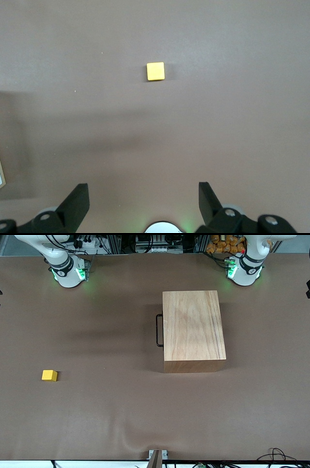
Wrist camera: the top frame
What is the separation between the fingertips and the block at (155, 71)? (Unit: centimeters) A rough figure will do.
44 cm
